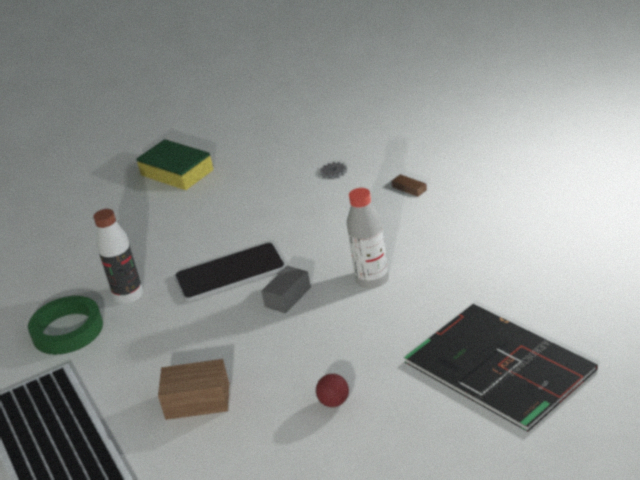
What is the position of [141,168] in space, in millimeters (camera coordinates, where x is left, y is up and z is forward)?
(308, 124, 1976)

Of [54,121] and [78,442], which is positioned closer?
[78,442]

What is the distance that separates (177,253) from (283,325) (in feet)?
0.885

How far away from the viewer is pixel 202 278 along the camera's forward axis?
170.3cm

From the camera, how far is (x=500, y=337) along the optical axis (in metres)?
1.496

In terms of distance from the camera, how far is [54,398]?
1.517 meters

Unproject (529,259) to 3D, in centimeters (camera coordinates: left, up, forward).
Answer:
(-30.0, -2.8, 163.6)

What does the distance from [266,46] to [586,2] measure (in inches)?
25.62

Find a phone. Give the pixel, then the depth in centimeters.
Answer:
(229,272), 170.5 centimeters

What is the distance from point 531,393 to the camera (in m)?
1.403

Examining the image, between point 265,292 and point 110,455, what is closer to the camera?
point 110,455

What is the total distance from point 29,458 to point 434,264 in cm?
62.4

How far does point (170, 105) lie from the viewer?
2.194 meters

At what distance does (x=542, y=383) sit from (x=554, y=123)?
2.127 ft

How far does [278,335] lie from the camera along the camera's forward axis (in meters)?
1.581

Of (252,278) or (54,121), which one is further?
(54,121)

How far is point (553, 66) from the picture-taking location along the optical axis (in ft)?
6.869

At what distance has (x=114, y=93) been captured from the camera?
227.2 cm

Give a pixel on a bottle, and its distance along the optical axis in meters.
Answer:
(366, 240), 1.587 meters
